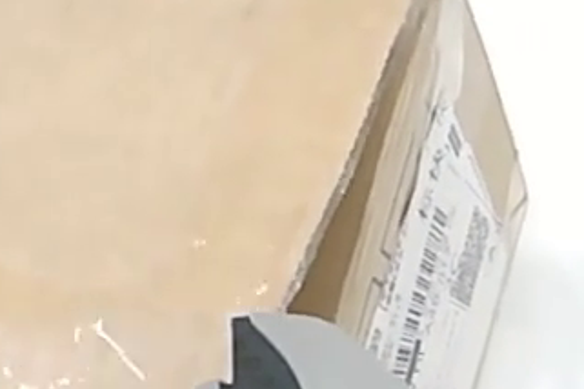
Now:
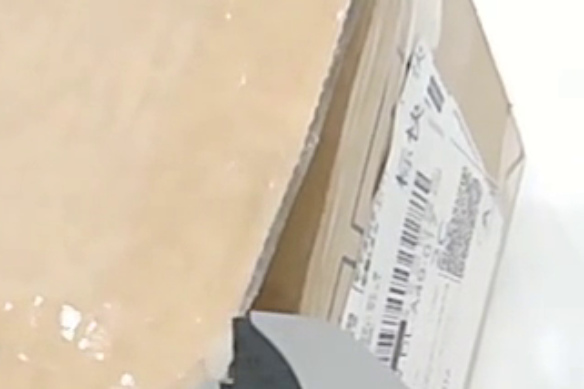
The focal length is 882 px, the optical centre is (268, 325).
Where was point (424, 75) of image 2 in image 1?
[446, 123]
